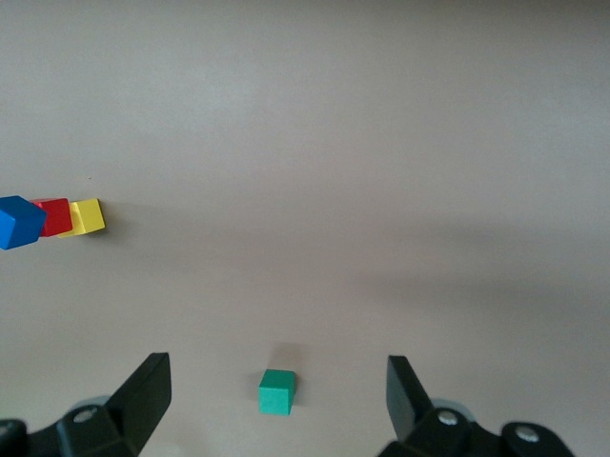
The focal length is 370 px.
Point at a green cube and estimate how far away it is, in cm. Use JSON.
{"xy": [276, 389], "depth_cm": 57.8}
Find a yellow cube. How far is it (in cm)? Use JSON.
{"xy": [86, 211], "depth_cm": 56.9}
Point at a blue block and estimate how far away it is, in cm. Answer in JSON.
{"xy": [22, 218], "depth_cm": 46.7}
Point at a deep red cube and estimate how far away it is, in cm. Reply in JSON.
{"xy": [58, 223], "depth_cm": 53.3}
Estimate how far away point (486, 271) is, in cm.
54.6
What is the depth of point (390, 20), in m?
0.488
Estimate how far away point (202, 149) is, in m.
0.559
